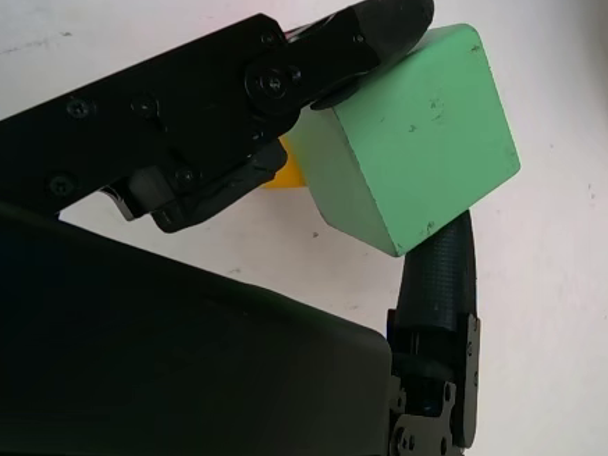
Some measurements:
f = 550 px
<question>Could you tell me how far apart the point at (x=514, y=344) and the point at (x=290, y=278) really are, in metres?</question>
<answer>Roughly 0.195 metres.</answer>
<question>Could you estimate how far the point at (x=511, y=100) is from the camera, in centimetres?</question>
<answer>Roughly 34.0 centimetres.</answer>
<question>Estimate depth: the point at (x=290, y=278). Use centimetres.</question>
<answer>Looks like 31.8 centimetres.</answer>
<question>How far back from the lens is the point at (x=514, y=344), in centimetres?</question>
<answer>Roughly 40.4 centimetres.</answer>
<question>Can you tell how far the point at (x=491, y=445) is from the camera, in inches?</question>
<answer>About 16.8 inches from the camera.</answer>
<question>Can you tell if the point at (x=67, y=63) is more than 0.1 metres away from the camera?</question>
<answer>Yes.</answer>
